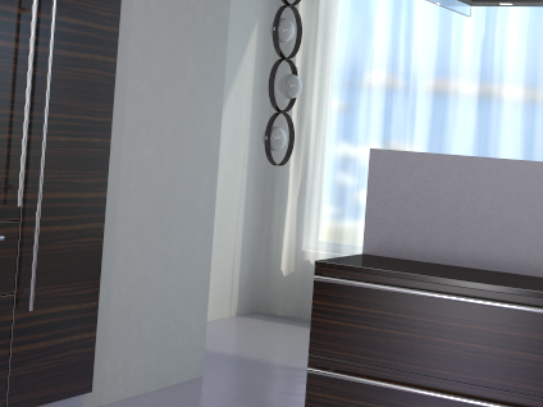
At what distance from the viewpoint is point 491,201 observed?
4618mm

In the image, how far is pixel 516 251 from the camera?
15.0 feet

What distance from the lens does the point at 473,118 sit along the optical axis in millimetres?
7641

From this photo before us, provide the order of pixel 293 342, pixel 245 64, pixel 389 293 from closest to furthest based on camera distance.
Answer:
pixel 389 293 < pixel 293 342 < pixel 245 64

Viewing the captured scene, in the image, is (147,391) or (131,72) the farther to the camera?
(147,391)

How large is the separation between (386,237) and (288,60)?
2.64m

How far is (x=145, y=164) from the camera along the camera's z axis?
5498mm

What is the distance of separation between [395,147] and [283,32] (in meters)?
1.38

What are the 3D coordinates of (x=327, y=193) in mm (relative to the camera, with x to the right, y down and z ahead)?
(393, -73, 8170)

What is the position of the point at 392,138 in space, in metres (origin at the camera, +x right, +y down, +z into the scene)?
(0.83, -0.45, 7.94)

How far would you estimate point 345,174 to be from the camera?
26.6 feet

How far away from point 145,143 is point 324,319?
59.2 inches

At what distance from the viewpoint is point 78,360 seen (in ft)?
16.6

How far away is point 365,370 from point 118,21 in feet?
6.30

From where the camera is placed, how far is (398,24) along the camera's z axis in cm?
789

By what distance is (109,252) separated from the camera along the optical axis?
5.30 m

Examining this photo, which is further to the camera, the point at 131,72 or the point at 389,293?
the point at 131,72

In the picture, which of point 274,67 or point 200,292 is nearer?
point 200,292

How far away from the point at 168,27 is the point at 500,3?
63.0 inches

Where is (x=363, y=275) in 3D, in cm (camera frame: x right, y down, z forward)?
(34, 27, 437)

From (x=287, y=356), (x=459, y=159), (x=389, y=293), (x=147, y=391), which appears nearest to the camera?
(x=389, y=293)

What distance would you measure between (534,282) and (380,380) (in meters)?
0.68

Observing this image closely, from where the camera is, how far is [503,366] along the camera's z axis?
4.13 meters
